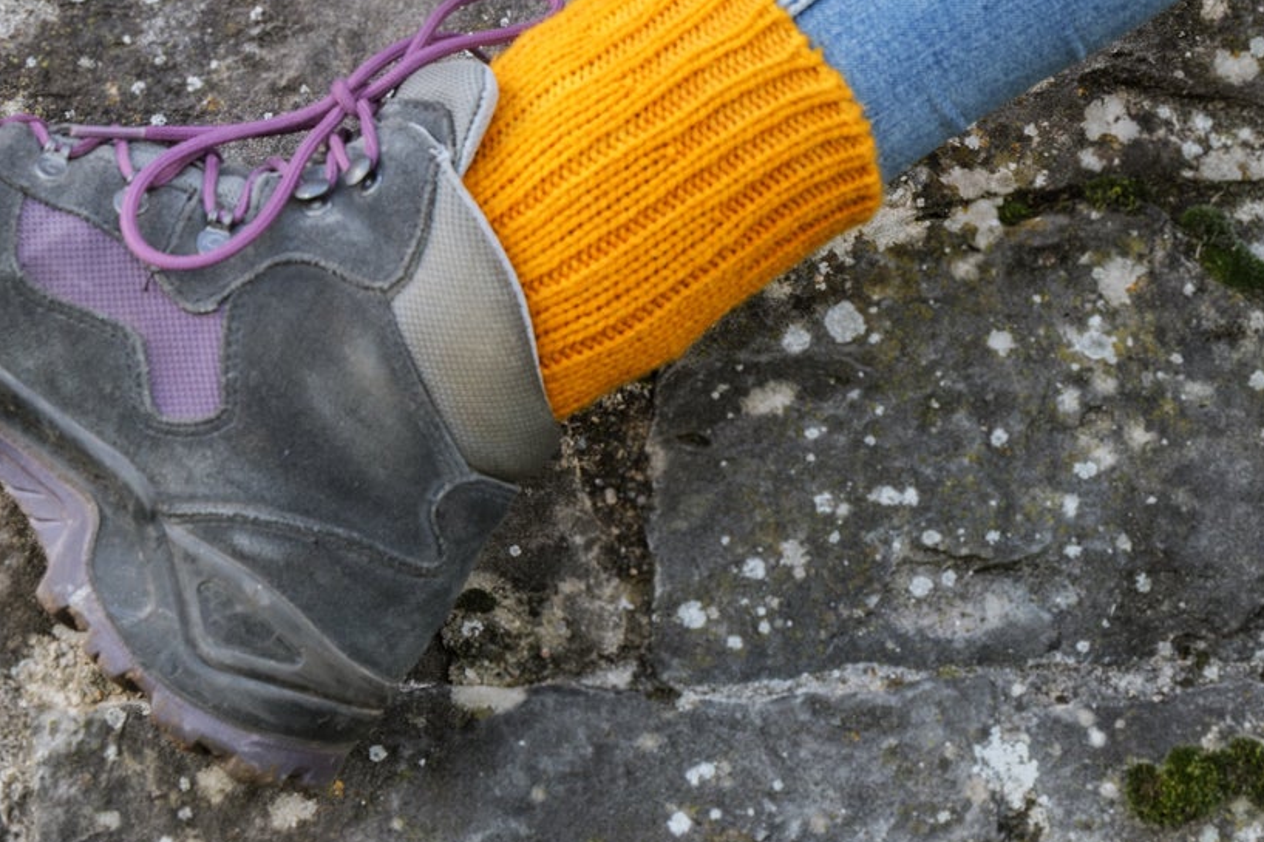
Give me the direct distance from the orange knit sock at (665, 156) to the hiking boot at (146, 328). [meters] 0.146 metres
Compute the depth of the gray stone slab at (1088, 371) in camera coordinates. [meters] 0.827 metres
